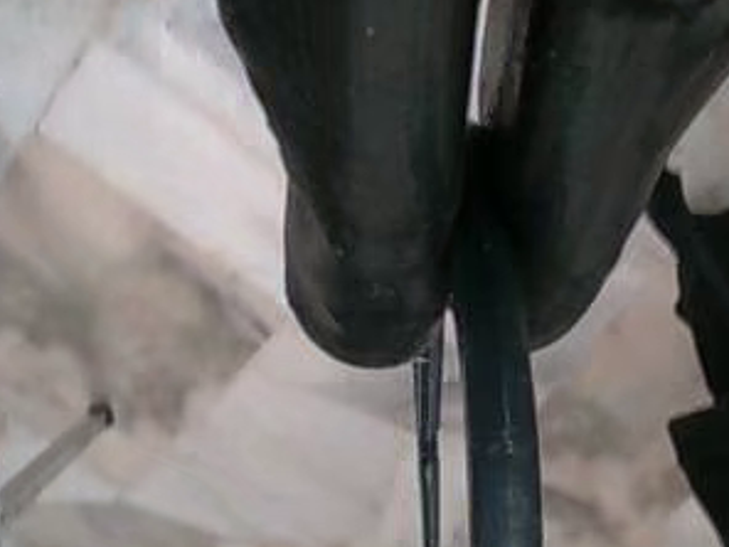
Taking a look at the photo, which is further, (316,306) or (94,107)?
(94,107)

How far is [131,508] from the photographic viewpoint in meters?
1.22

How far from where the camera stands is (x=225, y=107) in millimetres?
861

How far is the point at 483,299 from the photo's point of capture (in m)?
0.08

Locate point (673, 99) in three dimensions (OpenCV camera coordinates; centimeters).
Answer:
(2.0, -1.1, 6.4)

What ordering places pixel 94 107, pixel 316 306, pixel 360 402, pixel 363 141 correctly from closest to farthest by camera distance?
pixel 363 141 → pixel 316 306 → pixel 94 107 → pixel 360 402

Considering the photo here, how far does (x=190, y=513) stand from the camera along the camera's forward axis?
1232 millimetres

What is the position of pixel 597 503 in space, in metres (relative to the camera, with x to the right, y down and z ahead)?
(0.308, 0.304, 1.272)

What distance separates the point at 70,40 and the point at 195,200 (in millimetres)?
176

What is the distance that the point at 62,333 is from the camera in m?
1.01

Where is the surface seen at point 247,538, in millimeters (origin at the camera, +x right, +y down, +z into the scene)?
(-152, 344, 1275)

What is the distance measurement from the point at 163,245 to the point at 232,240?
0.06 m

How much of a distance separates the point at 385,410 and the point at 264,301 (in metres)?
0.22

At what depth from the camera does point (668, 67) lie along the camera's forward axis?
0.06m

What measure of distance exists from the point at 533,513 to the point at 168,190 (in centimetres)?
86.6

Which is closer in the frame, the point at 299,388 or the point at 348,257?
the point at 348,257

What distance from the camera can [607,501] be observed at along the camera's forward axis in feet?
4.17

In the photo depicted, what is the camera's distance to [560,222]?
0.246 ft

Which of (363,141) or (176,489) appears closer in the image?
(363,141)

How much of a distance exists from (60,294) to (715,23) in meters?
0.97

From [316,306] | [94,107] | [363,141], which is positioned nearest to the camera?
[363,141]

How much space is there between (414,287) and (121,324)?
96.5 centimetres

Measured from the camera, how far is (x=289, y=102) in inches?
2.56
